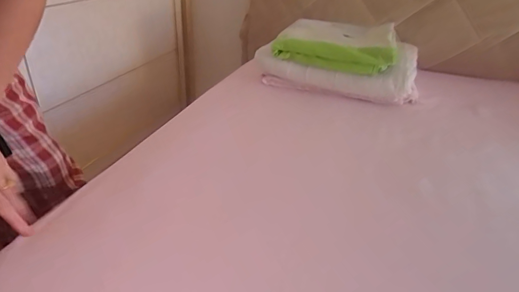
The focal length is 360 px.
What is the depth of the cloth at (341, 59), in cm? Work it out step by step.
Edge pixels: (271, 50), (394, 61)
Physical size ≈ 29.5 cm
Size in the image = √((394 - 271)² + (61 - 50)²) = 123 px
Depth = focal length · physical size / size in the image = 360 · 29.5 / 123 = 86.3 cm
